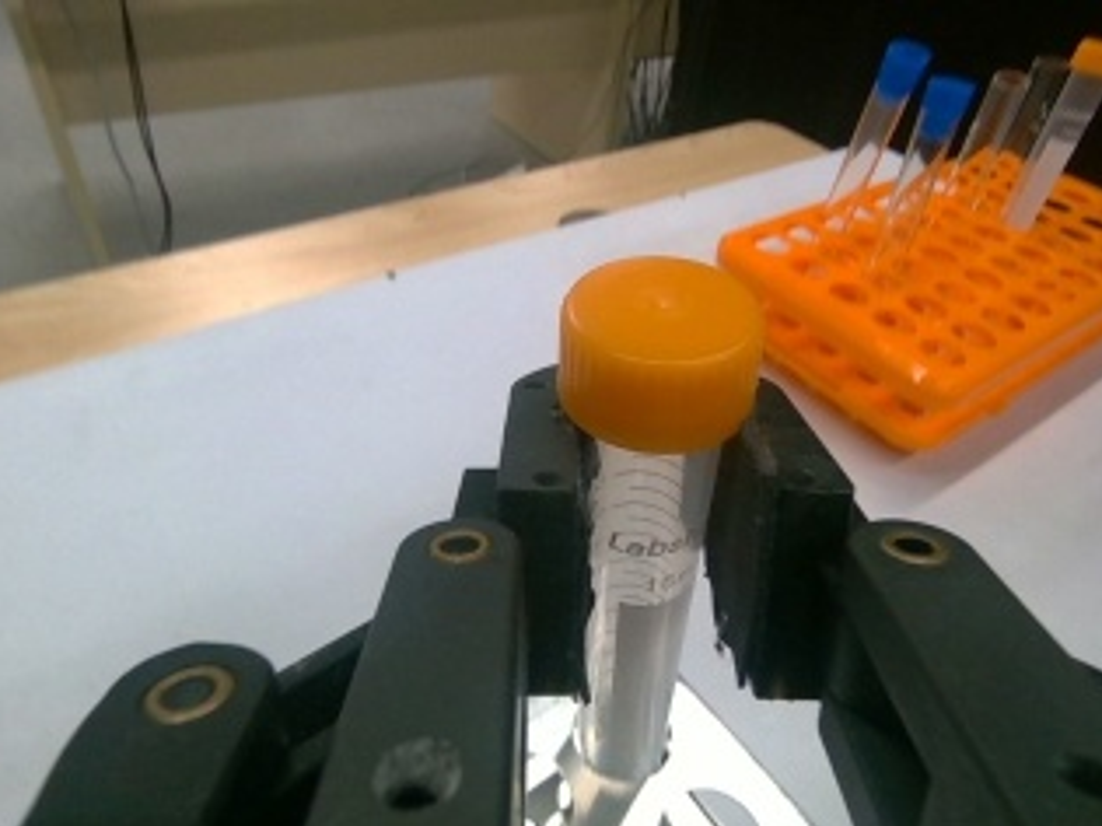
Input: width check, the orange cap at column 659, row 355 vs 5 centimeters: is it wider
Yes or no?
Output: No.
